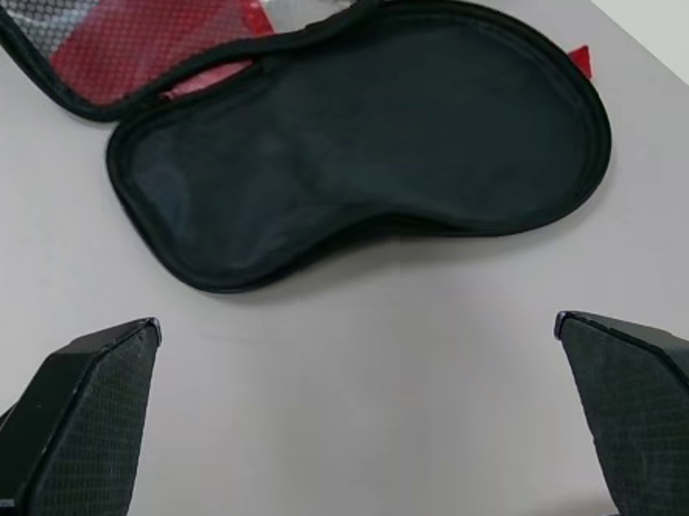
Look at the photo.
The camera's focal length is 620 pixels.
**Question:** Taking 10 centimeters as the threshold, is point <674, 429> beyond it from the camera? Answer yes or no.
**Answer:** no

